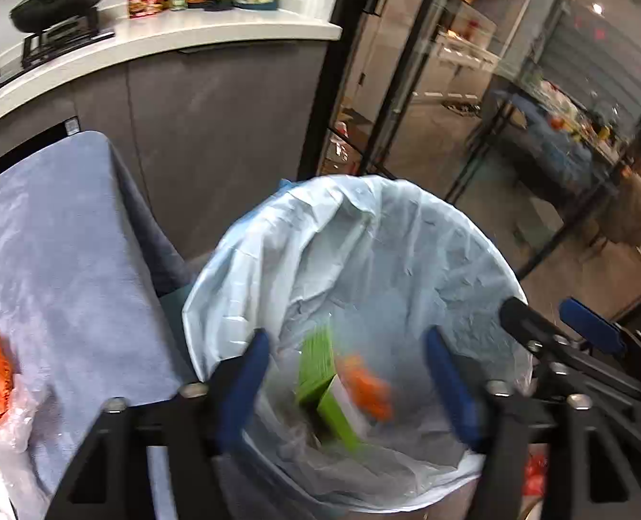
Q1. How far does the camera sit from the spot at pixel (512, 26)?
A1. 348mm

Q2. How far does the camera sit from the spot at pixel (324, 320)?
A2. 420mm

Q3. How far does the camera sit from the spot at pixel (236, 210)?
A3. 945mm

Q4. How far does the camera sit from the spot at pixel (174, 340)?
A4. 180mm

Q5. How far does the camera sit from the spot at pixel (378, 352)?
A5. 390mm

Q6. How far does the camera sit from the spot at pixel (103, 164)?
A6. 234mm

